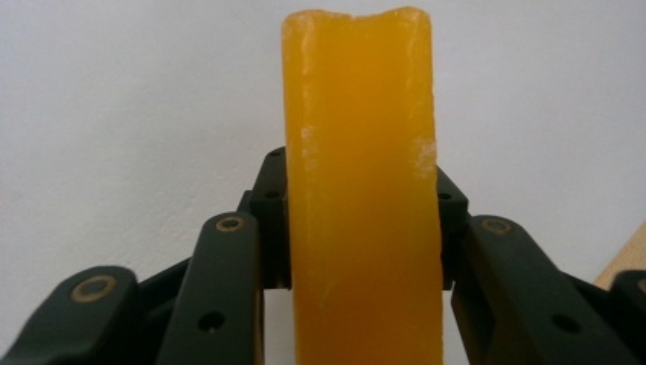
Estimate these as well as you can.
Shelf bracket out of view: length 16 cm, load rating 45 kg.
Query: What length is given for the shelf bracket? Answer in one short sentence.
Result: The shelf bracket's length is given as 16 cm.
Query: Quick one: how much further out is pixel (162, 58) than the gripper-held orange bar near (363, 190)? A rough figure will do.
Result: 9cm
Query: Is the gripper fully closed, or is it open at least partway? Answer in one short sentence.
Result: The gripper is partly open, with its fingers on either side of an object.
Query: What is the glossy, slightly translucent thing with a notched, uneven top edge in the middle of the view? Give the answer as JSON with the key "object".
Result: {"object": "orange bar"}
Query: Which of pixel (302, 66) and pixel (607, 225) is the camera farther from?
Result: pixel (607, 225)
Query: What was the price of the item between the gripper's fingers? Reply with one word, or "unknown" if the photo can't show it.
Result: Unknown
